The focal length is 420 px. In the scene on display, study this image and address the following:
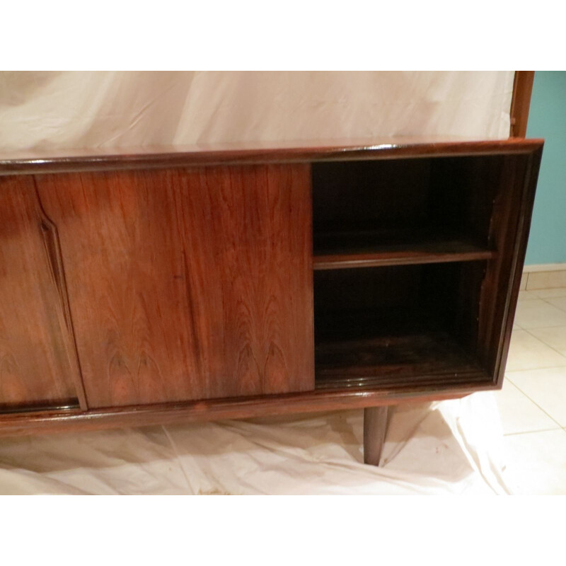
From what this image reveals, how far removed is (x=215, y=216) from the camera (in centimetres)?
72

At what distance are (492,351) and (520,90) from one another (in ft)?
2.30

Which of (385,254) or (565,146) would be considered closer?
(385,254)

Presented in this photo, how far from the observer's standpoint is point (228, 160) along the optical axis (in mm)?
685

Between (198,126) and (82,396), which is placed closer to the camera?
(82,396)

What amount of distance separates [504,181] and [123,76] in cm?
84

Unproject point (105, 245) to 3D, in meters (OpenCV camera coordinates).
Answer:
(-0.30, -0.06, 0.72)

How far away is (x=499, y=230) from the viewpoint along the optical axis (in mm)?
809

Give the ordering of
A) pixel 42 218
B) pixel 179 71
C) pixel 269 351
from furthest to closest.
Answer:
pixel 179 71 → pixel 269 351 → pixel 42 218

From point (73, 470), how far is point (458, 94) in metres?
1.32

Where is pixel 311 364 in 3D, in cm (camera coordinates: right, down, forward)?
(6, 16, 84)

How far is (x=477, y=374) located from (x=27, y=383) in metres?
0.90

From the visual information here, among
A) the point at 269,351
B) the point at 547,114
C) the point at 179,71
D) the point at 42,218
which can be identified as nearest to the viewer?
the point at 42,218

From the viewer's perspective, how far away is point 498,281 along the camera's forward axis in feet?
2.70

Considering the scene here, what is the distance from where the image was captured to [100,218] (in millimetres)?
704

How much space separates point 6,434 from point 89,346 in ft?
0.85

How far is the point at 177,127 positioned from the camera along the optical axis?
1.00 m

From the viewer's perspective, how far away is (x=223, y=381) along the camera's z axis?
0.83 metres

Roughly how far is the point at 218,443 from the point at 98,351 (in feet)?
1.42

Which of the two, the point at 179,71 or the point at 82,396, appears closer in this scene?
the point at 82,396

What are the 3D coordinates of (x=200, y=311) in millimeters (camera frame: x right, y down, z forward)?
(-152, 53, 772)

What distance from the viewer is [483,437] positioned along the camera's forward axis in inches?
42.6

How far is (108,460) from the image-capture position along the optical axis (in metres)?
1.02
